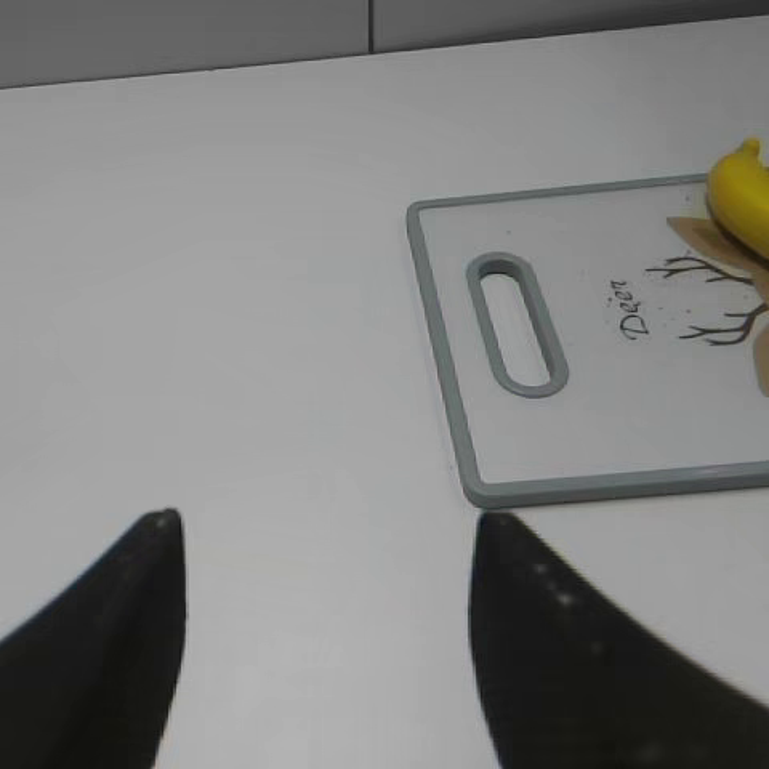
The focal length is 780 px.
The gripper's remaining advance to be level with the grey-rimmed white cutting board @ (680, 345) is 30.3 cm.
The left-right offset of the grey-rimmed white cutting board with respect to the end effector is 19.4 cm to the right.
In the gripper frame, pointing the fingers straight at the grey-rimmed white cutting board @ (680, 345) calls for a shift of 19.4 cm to the right and 6.9 cm down.
